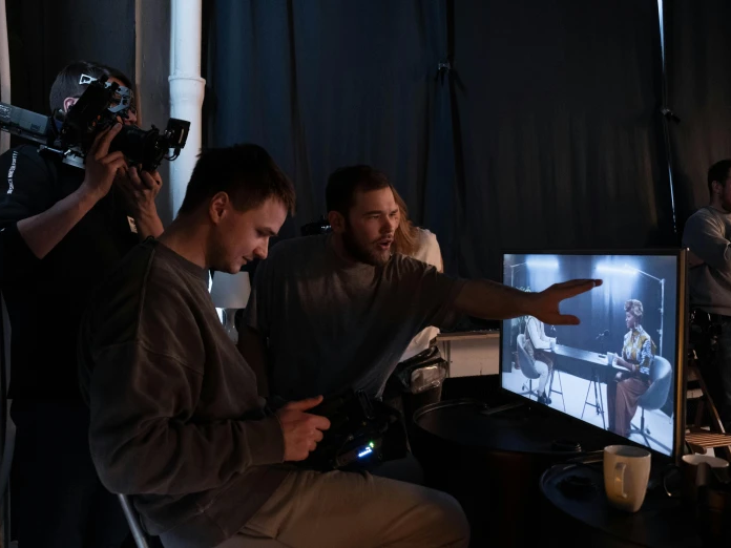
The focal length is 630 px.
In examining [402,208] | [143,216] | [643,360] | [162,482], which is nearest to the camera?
[162,482]

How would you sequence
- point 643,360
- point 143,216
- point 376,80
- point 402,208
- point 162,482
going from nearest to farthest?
point 162,482
point 643,360
point 143,216
point 402,208
point 376,80

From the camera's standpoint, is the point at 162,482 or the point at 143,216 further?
the point at 143,216

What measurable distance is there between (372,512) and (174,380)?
488mm

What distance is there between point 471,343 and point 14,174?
233 centimetres

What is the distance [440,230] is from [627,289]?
1.77m

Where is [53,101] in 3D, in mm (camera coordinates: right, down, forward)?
(-799, -442, 1601)

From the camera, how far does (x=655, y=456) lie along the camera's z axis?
1331mm

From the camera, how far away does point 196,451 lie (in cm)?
102

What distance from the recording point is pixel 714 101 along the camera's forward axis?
3.80 metres

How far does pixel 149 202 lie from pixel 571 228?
2.45 meters

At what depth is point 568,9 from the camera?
11.2 feet

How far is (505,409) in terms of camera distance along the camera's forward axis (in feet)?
6.29

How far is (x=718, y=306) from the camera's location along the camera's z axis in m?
3.27

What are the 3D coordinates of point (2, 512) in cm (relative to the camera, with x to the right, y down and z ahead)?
(-99, 65, 171)

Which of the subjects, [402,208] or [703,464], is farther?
[402,208]

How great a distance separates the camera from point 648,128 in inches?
142

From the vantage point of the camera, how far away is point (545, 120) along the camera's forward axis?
11.0 feet

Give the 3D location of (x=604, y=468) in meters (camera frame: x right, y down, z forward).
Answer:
(0.46, 0.37, 1.21)

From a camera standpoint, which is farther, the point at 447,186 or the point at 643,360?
the point at 447,186

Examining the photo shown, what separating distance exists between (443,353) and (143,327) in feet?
7.55

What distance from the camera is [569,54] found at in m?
3.41

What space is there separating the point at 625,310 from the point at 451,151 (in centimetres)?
186
